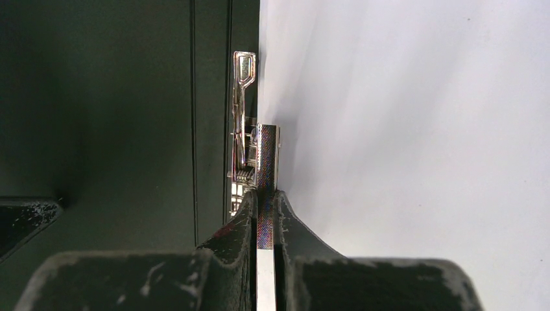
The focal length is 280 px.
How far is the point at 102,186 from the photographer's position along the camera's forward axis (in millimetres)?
187

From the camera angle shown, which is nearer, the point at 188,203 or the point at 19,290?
the point at 188,203

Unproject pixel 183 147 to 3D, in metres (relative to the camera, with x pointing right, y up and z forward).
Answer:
(-0.055, 0.006, 0.168)

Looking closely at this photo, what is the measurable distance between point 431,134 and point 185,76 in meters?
0.135

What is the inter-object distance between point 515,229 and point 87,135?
25.9cm

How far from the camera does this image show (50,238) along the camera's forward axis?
0.211 meters

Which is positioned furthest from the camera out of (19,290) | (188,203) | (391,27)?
(19,290)

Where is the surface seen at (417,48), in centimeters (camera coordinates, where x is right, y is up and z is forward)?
(6.8, 5.2, 13.3)

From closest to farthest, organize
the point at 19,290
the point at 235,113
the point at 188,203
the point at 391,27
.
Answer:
the point at 391,27 → the point at 235,113 → the point at 188,203 → the point at 19,290

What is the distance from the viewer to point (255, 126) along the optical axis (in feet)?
0.503

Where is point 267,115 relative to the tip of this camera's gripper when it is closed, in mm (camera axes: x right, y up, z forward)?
(0, 43, 5)

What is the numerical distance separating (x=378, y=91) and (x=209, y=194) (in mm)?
115

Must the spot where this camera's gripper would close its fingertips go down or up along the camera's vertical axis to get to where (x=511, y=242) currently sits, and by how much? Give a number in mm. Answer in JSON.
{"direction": "down", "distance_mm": 28}

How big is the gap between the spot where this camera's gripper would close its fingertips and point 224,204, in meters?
0.040

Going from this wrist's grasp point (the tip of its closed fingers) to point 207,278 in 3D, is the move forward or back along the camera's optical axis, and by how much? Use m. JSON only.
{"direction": "back", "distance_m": 0.113}

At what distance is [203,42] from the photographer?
0.147m

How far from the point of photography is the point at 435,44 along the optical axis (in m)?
0.131

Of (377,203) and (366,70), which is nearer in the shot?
(366,70)

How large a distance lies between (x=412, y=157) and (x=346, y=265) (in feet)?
0.439

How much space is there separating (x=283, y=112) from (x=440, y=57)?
0.080 metres

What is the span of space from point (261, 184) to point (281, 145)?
0.030 metres

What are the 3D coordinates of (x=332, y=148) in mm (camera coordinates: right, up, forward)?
(31, 5, 155)

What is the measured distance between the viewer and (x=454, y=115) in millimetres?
140

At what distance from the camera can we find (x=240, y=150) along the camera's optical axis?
6.14 inches

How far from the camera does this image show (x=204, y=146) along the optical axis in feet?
0.545

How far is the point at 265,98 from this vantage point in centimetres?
15.1
